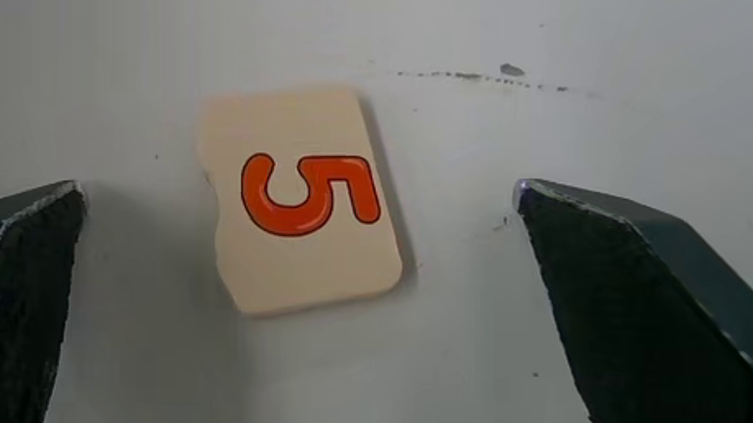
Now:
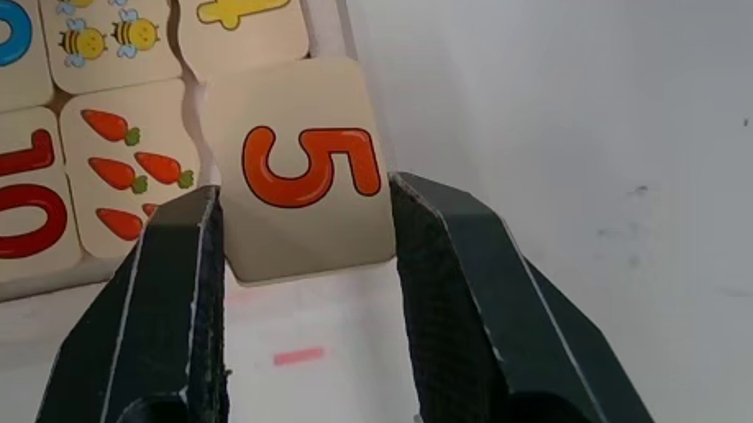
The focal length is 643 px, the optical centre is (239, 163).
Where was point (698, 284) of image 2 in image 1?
out of view
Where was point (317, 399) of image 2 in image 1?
[386, 20]
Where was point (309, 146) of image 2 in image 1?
moved
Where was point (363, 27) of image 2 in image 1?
out of view
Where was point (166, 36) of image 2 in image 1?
out of view
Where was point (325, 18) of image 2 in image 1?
out of view
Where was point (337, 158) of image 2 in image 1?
moved
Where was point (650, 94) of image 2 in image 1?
out of view
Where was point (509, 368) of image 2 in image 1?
on the gripper
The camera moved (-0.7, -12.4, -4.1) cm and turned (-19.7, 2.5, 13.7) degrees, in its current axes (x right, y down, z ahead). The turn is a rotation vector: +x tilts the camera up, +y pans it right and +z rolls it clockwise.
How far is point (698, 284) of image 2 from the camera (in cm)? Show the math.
In image 1: out of view, so can't triangulate
Depth by eye ≈ 14.5 cm
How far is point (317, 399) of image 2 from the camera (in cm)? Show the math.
In image 1: (386, 20)
Lens distortion: small
Without the rotation = (386, 20) rotated by (19.7, -2.5, -13.7) degrees = (305, -273)
Shift in y = -273 - 399 = -672 px
Pixels from centre = -273 - 163 = -436 px
Depth = (focal length · move down - pixels from centre · move ahead) / shift = (643 · (-12.4) - (-436) · (-4.1)) / (-672) = (-7973.2 - 1787.6) / (-672) = -9760.8 / (-672) = 14.5 cm
